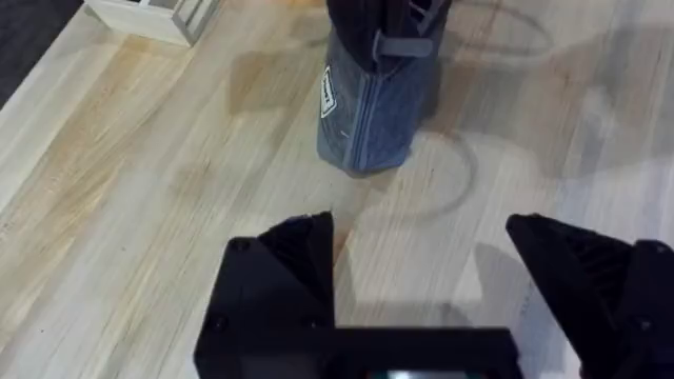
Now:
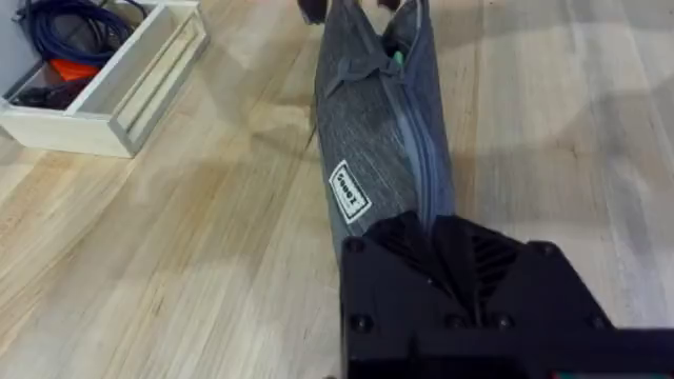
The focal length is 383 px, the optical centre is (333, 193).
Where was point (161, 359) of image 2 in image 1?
[208, 201]
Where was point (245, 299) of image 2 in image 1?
[266, 169]
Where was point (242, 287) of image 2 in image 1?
[265, 161]
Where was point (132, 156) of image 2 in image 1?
[190, 45]
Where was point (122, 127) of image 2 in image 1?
[182, 21]
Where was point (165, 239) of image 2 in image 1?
[214, 118]
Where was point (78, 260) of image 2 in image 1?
[153, 126]
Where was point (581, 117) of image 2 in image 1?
[591, 45]
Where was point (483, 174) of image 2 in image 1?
[475, 92]
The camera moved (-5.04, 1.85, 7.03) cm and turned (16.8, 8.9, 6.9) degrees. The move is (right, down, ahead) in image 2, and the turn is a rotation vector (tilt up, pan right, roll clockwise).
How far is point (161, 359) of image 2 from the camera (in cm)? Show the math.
Same point in image 1: (208, 201)
Lens distortion: small
Corrected for the turn = (208, 201) rotated by (-16.8, -8.9, -6.9) degrees = (137, 343)
Shift in x = 137 - 161 = -24 px
Pixels from centre = 137 - 333 = -196 px
Depth = (focal length · move right - pixels from centre · move ahead) / shift = (383 · (-5.04) - (-196) · 7.03) / (-24) = (-1930.32 - (-1377.88)) / (-24) = -552.44 / (-24) = 23.0 cm
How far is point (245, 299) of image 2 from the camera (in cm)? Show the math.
Same point in image 1: (266, 169)
Lens distortion: small
Corrected for the turn = (266, 169) rotated by (-16.8, -8.9, -6.9) degrees = (204, 297)
Shift in x = 204 - 245 = -41 px
Pixels from centre = 204 - 333 = -129 px
Depth = (focal length · move right - pixels from centre · move ahead) / shift = (383 · (-5.04) - (-129) · 7.03) / (-41) = (-1930.32 - (-906.87)) / (-41) = -1023.45 / (-41) = 25.0 cm
